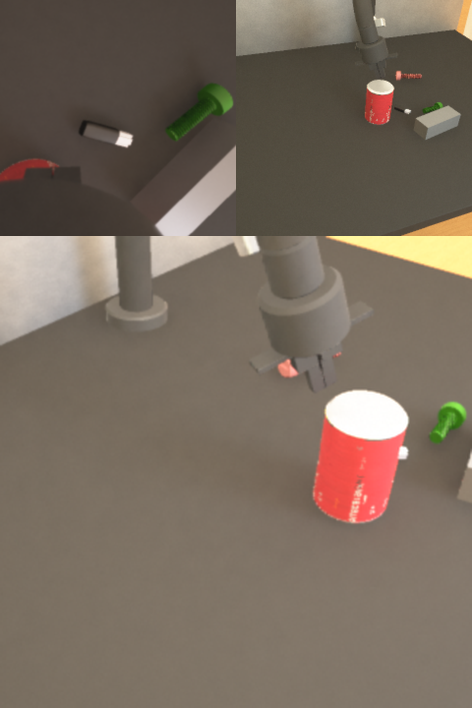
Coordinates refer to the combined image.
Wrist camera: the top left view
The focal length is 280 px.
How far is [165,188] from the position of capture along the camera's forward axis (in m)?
0.289

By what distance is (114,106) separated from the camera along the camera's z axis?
0.830 ft

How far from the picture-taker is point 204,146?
0.981 ft

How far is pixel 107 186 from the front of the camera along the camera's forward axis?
279 millimetres

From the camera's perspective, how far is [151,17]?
0.243 metres

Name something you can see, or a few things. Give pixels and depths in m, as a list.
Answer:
- bolt (208, 103): 0.279 m
- block (199, 178): 0.277 m
- plug (104, 133): 0.242 m
